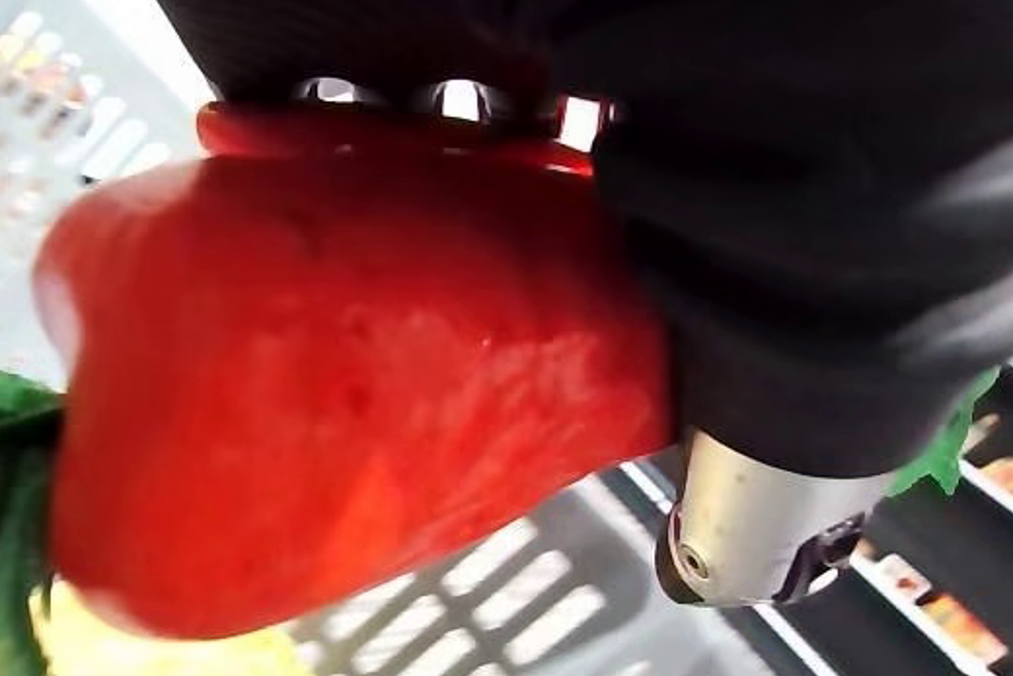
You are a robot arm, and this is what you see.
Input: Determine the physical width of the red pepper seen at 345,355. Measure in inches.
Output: 2.6 inches.
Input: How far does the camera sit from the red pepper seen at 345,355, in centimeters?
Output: 5.8 centimeters.
